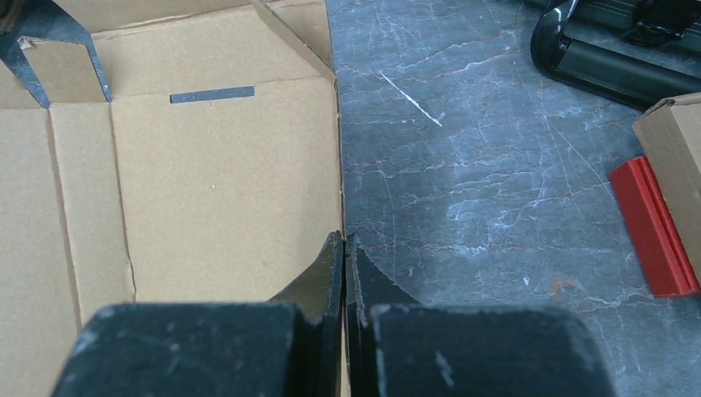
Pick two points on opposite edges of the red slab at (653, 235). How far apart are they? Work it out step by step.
True size ≈ 7.9 cm
Endpoints: (624, 165), (678, 296)
Size in the image = √((678 − 624)² + (296 − 165)²) = 142 px
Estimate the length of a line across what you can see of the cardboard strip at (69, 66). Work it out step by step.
True size ≈ 2.7 cm
Endpoints: (39, 81), (90, 56)
Size in the image = √((90 − 39)² + (81 − 56)²) = 57 px
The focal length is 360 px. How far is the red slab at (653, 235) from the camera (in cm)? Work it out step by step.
Depth = focal length × true size / size in the image = 360 × 7.9 / 142 = 20.0 cm
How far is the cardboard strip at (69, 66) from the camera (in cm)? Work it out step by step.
Depth = focal length × true size / size in the image = 360 × 2.7 / 57 = 17.1 cm
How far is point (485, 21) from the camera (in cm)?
29.1
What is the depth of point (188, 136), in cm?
17.9
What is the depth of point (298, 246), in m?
0.174
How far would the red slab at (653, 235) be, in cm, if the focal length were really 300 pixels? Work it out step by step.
Depth = focal length × true size / size in the image = 300 × 7.9 / 142 = 16.7 cm
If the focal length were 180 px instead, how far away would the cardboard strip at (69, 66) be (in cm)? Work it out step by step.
Depth = focal length × true size / size in the image = 180 × 2.7 / 57 = 8.5 cm
